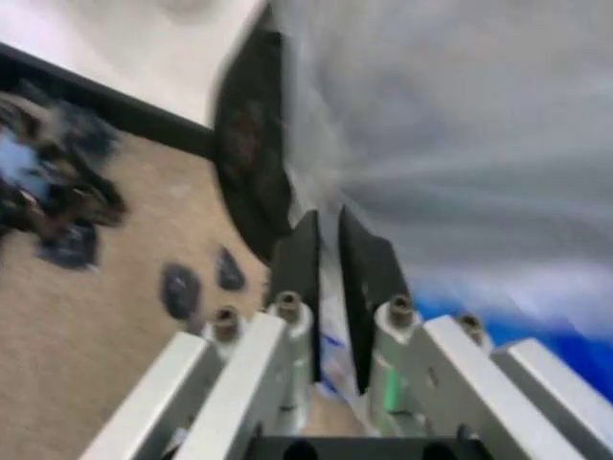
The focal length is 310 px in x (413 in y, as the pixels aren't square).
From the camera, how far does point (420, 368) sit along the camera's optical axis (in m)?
0.07

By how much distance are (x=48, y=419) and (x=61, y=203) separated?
0.17 m

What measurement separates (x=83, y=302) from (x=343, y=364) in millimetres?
395

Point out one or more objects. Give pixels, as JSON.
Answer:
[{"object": "trash bin", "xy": [252, 154]}]

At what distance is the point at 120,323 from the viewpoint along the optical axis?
14.18 inches

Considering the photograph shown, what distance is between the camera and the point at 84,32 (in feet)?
1.13

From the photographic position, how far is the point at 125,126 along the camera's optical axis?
44.3 cm

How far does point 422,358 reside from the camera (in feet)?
0.24

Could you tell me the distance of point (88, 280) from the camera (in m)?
0.35

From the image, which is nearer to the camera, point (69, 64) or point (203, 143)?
point (69, 64)

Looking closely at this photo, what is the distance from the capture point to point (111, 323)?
35.4 centimetres

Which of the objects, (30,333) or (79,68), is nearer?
(30,333)

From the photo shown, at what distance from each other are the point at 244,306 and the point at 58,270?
24.4 centimetres

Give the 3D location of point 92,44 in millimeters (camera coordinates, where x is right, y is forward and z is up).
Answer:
(-248, 356, 164)

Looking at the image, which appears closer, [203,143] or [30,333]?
[30,333]

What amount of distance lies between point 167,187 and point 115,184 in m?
0.07

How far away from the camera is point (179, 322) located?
41.2 cm

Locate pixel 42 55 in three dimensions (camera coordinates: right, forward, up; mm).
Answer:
(-298, 347, 151)
